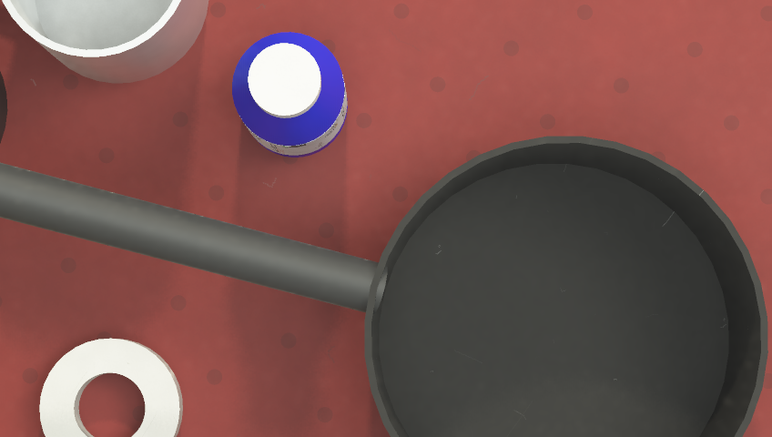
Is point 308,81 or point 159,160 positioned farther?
point 159,160

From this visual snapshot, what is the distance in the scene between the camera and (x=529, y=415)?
1.24 meters

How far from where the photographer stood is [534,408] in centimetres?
124.1

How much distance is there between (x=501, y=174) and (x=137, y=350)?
18.3 cm

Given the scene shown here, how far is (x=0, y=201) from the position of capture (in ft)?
3.70

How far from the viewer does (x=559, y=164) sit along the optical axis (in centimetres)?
124.6

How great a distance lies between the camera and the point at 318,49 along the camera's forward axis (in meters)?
1.16

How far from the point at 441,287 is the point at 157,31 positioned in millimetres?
192

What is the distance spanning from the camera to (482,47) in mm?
1253

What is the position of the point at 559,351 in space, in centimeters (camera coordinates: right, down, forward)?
(7.9, 6.0, 124.2)

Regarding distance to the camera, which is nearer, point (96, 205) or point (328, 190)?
point (96, 205)

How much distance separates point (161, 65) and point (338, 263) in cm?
14.3

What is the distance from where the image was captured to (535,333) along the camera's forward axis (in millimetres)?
1243

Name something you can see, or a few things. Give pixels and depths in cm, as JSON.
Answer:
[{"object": "bottle", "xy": [290, 94], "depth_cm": 113.2}]

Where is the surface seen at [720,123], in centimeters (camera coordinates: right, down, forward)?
(15.3, -4.3, 125.1)

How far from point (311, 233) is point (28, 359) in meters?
0.14

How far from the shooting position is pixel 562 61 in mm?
1253
